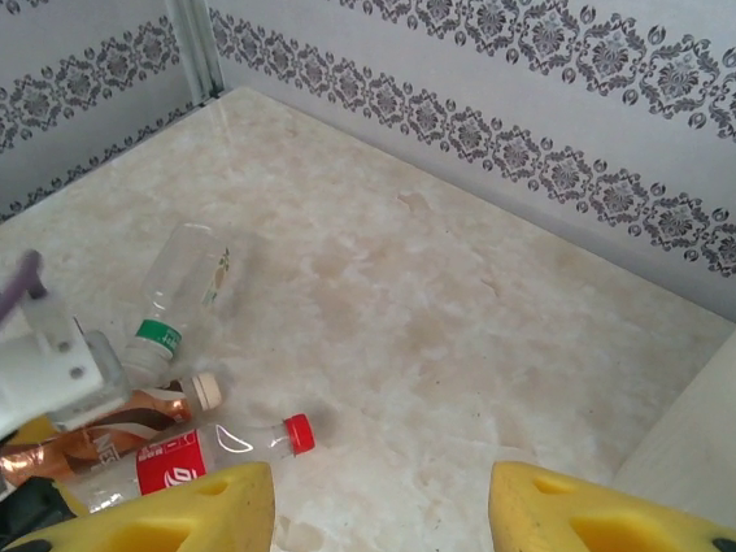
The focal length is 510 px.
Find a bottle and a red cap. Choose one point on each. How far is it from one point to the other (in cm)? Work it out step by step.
Bottle: pixel (181, 285), depth ≈ 48.5 cm
Red cap: pixel (299, 430), depth ≈ 40.2 cm
Gap in the image plane ≈ 17.1 cm
Depth gap = 48.5 - 40.2 = 8.3 cm
Total distance = √(gap in the image plane² + depth gap²) = √(17.1² + 8.3²) = 19.0 cm
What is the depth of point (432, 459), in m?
0.43
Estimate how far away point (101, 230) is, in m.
0.59
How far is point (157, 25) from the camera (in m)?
0.71
